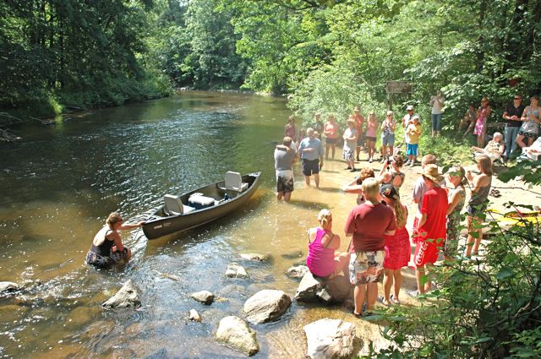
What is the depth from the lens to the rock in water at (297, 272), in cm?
688.3
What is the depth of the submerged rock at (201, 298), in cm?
617.6
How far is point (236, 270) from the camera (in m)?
6.97
